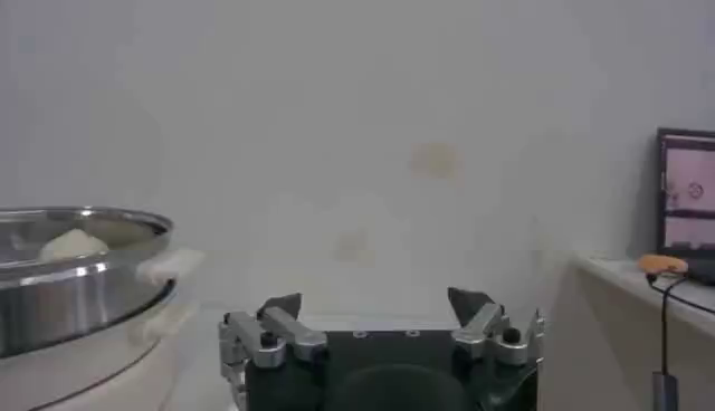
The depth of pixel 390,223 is 72.3 cm.
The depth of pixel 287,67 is 67.8 cm.
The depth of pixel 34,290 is 30.0 cm.
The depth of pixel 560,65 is 67.5 cm.
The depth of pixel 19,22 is 66.3 cm.
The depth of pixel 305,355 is 12.4 cm.
